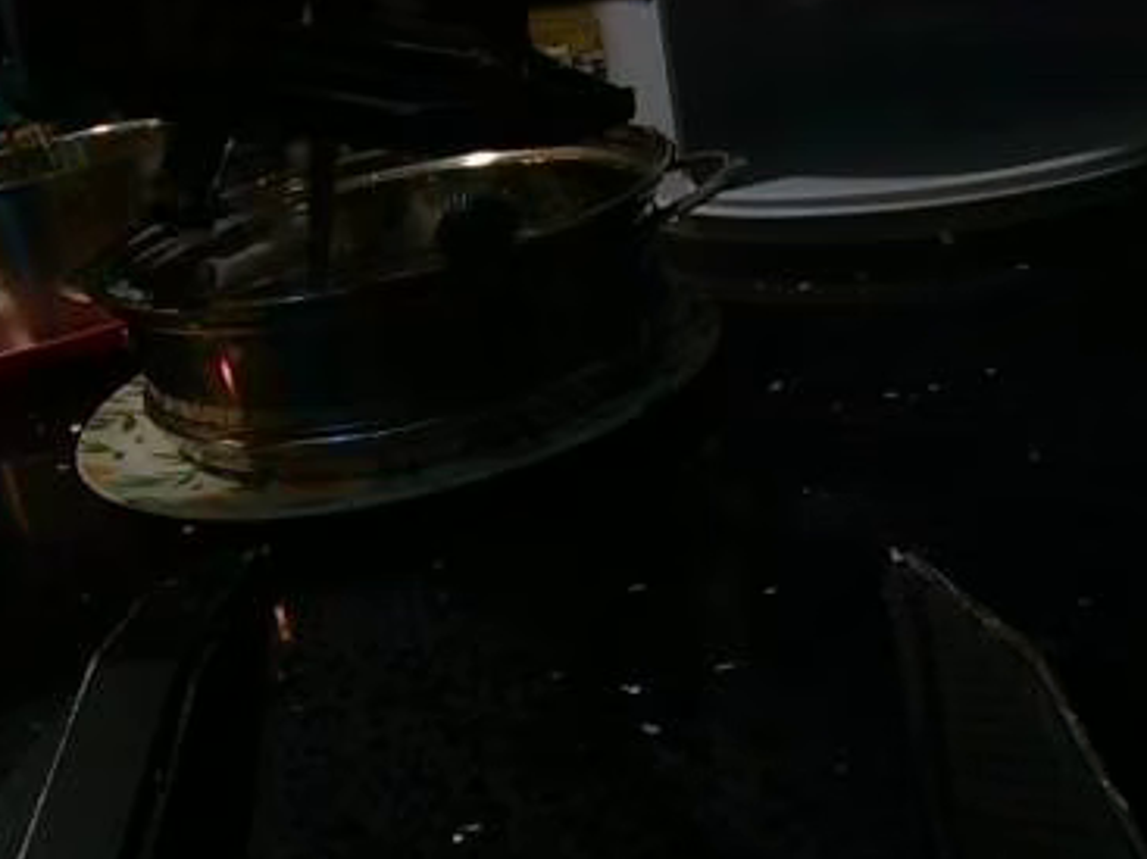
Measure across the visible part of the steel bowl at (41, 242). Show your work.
Physical span ≈ 6.5 cm
Opposite edges: (3, 146), (68, 308)
Apparent span = √((68 − 3)² + (308 − 146)²) = 175 px
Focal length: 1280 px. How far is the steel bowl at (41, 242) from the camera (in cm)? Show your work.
Distance = focal length × physical span ÷ apparent span = 1280 × 6.5 ÷ 175 = 47.5 cm
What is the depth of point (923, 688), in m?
0.101
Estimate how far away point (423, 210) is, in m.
0.369
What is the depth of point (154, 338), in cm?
33.8
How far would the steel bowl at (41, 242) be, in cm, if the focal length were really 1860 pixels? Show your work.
Distance = focal length × physical span ÷ apparent span = 1860 × 6.5 ÷ 175 = 69.1 cm
